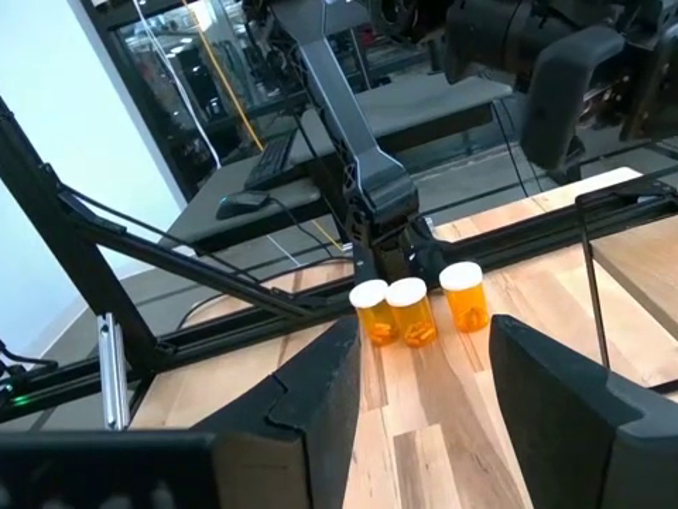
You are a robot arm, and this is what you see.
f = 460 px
camera range to point (x=211, y=65) - 3.486m
farther item, point (x=612, y=345) vs point (x=137, y=330) - point (x=137, y=330)
estimated depth of point (x=495, y=406) - 0.390m
point (x=194, y=127) camera distance - 3.657m
